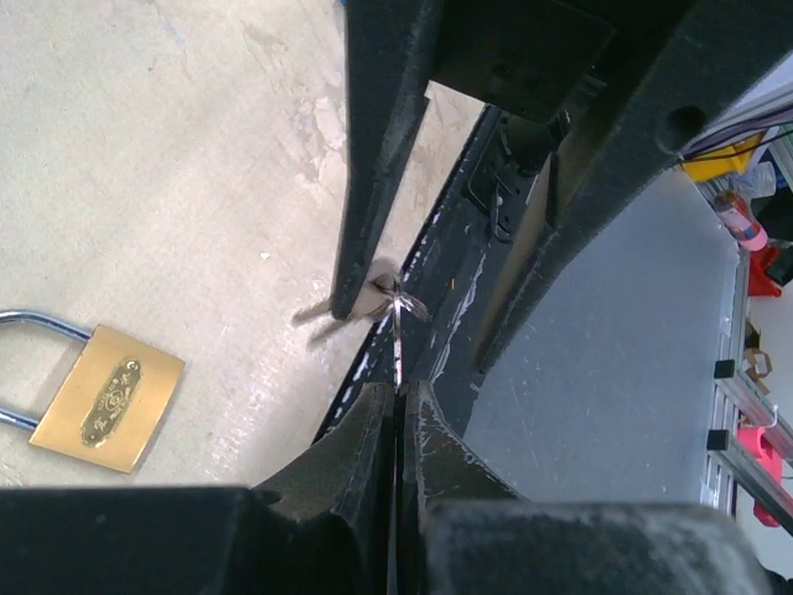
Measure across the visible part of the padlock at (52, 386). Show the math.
Physical size ≈ 6.0 cm
Edges: (29, 441), (78, 327)
Size in the image = √((78 - 29)² + (441 - 327)²) = 124 px
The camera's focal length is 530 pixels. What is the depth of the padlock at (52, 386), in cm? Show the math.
Distance from the camera = focal length · physical size / size in the image = 530 · 6.0 / 124 = 25.6 cm
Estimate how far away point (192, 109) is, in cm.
35.7
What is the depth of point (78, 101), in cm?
31.2
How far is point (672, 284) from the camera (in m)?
0.738
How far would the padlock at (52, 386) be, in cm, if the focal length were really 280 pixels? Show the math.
Distance from the camera = focal length · physical size / size in the image = 280 · 6.0 / 124 = 13.5 cm
